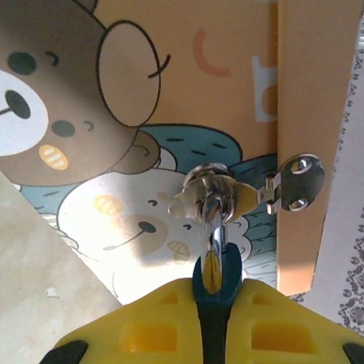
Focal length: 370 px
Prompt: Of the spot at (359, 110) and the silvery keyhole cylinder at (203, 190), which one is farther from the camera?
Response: Probably the spot at (359, 110).

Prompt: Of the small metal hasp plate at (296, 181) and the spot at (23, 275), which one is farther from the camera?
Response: Probably the spot at (23, 275).

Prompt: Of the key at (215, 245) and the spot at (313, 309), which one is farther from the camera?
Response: Probably the spot at (313, 309).

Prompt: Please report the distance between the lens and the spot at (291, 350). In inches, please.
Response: Close to 2.9 in.

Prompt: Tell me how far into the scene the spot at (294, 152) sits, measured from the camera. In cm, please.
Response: About 8.3 cm from the camera.

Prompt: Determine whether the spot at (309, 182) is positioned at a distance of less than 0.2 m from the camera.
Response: yes

